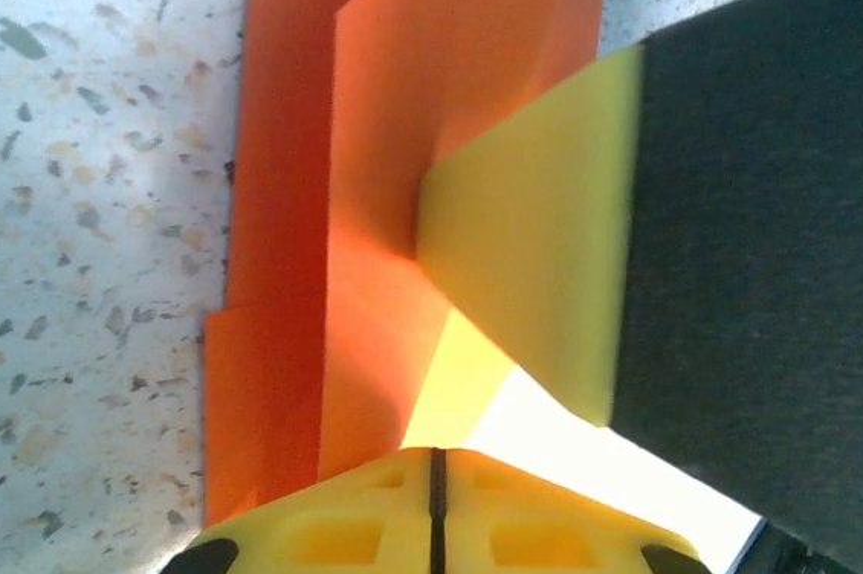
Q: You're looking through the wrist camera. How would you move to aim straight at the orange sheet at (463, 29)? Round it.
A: Right by 0 cm / up by 6 cm
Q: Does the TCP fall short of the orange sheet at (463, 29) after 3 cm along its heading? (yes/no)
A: Yes
